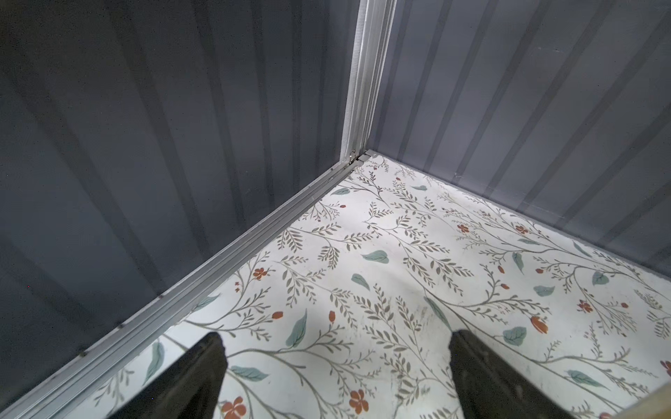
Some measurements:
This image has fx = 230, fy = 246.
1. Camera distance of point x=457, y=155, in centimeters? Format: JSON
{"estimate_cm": 41.3}
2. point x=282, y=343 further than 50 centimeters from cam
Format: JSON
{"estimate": false}
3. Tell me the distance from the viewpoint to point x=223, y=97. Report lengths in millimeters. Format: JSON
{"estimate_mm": 230}
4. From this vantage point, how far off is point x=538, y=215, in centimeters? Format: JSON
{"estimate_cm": 39.1}
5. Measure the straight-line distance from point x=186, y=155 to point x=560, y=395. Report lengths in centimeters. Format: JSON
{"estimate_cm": 38.2}
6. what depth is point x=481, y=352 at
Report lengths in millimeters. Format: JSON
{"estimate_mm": 78}
